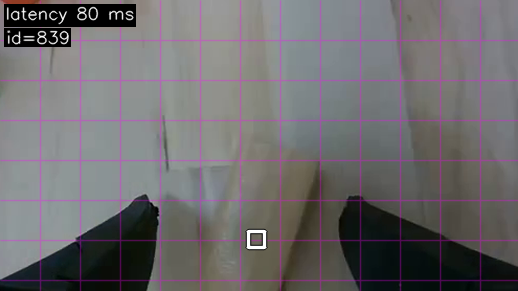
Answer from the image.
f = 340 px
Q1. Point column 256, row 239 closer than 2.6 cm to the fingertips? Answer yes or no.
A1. Yes.

